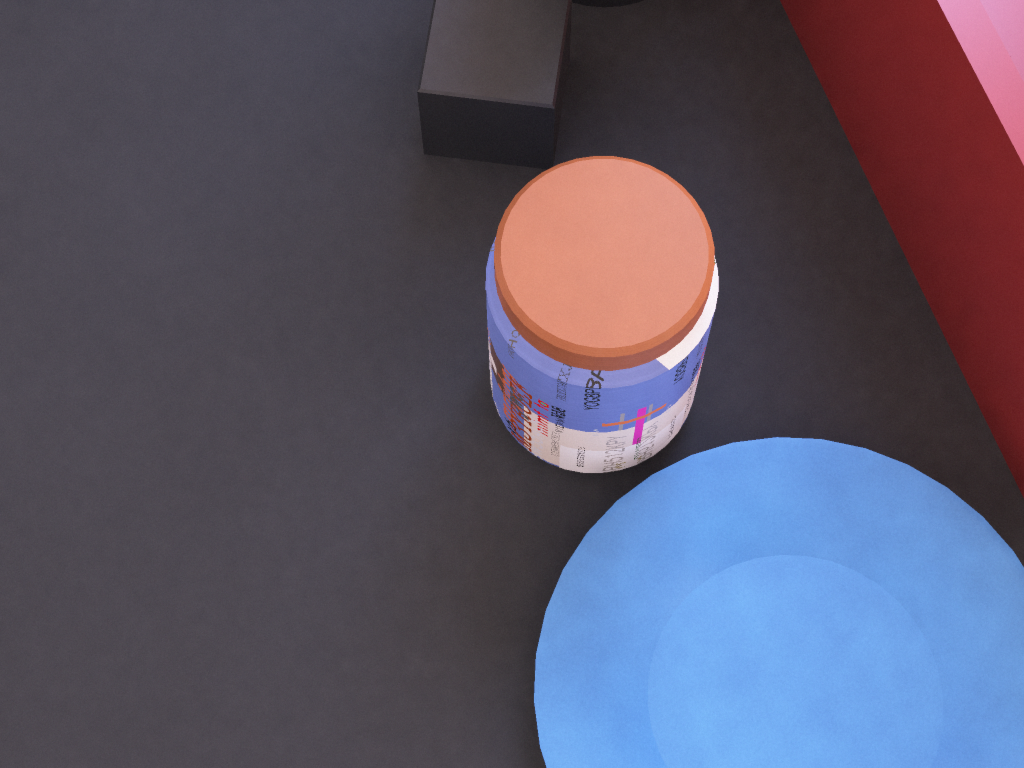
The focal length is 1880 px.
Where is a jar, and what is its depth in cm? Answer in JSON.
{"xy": [599, 312], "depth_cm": 54.2}
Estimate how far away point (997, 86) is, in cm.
55.2
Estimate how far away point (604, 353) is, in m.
0.538
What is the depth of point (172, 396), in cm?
64.8
